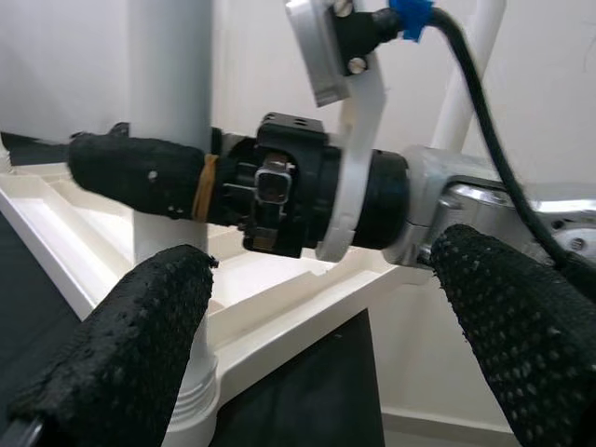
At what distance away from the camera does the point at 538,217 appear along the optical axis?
0.527ft

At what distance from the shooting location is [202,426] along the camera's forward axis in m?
0.20

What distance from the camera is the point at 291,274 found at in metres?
0.40

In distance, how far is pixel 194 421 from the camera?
7.70 inches

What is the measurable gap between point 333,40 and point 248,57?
56.7 centimetres

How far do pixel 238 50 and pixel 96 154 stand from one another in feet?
1.86

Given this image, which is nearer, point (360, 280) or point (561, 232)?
point (561, 232)

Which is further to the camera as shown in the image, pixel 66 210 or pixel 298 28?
pixel 66 210

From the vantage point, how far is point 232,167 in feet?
0.46

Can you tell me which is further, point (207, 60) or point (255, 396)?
point (255, 396)

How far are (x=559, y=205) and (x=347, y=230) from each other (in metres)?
0.09

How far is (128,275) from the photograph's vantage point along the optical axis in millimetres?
78

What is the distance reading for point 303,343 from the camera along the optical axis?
11.97 inches

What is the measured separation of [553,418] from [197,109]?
0.13 metres

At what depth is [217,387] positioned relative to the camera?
214mm

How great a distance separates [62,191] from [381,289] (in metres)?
0.38

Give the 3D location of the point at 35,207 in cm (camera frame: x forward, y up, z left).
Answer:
(41.1, 1.5, 28.7)

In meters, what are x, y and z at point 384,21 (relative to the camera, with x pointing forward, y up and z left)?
(0.120, 0.063, -0.027)

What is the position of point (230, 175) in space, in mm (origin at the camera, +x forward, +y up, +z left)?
(139, 17, 26)

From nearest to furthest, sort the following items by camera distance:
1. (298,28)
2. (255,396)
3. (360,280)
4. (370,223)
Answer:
(298,28), (370,223), (255,396), (360,280)

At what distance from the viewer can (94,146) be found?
0.13m

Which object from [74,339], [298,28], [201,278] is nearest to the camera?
[74,339]

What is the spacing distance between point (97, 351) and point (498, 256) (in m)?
0.08
